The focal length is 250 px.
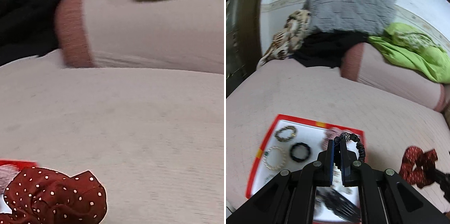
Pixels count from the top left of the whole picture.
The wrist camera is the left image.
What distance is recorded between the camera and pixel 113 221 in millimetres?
262

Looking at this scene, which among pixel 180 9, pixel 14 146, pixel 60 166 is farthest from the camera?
pixel 180 9

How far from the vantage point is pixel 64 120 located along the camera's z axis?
42.8 centimetres

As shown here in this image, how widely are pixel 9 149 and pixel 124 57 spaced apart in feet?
1.129

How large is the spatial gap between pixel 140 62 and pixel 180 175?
1.108 ft

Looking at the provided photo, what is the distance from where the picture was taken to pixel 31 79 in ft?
1.914

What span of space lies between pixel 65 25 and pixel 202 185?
0.491 m

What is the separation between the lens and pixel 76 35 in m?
0.590

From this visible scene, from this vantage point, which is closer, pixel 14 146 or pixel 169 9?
pixel 14 146

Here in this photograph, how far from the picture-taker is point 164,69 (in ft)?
1.787

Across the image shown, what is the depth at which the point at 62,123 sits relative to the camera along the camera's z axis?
421 millimetres

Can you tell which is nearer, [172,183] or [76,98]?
[172,183]

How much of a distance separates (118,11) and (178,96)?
0.243m

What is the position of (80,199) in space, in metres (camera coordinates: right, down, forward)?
(-0.016, 0.045, 0.121)

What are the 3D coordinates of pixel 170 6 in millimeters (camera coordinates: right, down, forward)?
(139, -239, 506)

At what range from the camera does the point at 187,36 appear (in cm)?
51.8

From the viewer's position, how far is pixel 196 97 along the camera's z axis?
44.0 cm
